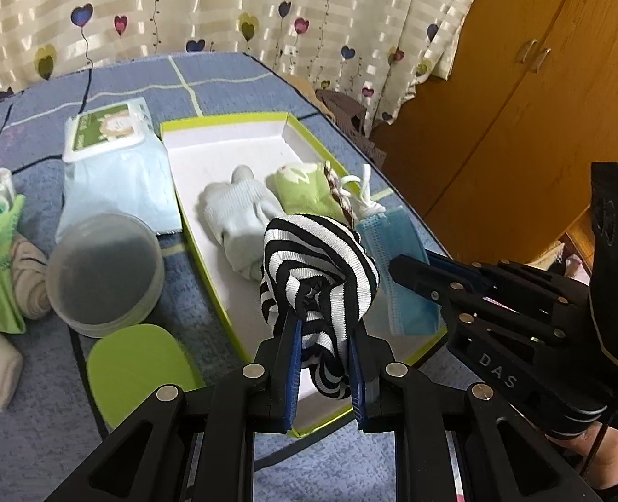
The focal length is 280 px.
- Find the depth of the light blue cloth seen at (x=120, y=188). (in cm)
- The light blue cloth seen at (x=120, y=188) sits 15.0 cm from the camera.
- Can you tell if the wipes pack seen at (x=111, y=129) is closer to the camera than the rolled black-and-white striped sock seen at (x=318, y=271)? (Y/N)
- N
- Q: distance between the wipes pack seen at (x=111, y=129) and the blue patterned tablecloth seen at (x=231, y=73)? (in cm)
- A string stretched from the wipes pack seen at (x=111, y=129) to the blue patterned tablecloth seen at (x=231, y=73) would measure 34.2 cm.
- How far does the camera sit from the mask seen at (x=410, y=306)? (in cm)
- The distance from the camera to the mask seen at (x=410, y=306) is 17.1 cm.
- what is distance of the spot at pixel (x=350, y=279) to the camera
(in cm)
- The image puts the spot at pixel (x=350, y=279) at a depth of 10.7 cm.
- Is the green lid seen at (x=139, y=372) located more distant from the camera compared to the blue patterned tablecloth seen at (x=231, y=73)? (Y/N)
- N
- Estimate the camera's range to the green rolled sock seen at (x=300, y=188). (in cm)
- The distance from the camera to the green rolled sock seen at (x=300, y=188) is 22.8 cm.
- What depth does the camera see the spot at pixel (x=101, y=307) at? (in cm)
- From where the picture was taken, the spot at pixel (x=101, y=307) is about 10.6 cm away.
